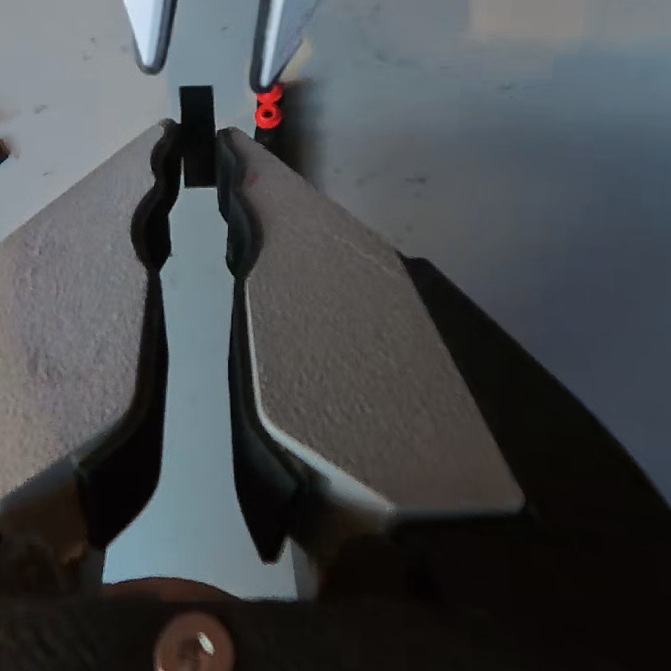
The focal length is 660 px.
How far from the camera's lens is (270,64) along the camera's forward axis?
136 millimetres

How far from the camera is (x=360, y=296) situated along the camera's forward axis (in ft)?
0.301

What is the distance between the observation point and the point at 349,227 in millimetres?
102

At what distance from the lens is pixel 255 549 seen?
177 millimetres

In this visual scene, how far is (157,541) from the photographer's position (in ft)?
0.587

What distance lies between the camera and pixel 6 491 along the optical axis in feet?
0.212

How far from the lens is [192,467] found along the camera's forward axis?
0.593 ft

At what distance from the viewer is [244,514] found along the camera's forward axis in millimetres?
174

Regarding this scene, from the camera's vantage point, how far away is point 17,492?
64 millimetres
